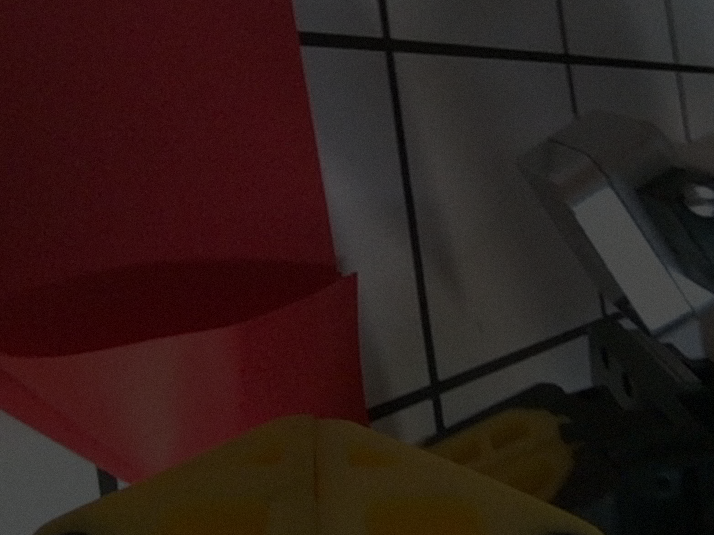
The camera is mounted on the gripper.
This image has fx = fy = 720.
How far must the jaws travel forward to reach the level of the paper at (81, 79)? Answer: 7.4 cm
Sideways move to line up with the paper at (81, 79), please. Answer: 4.6 cm left
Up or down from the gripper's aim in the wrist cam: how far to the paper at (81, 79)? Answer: 2.7 cm up
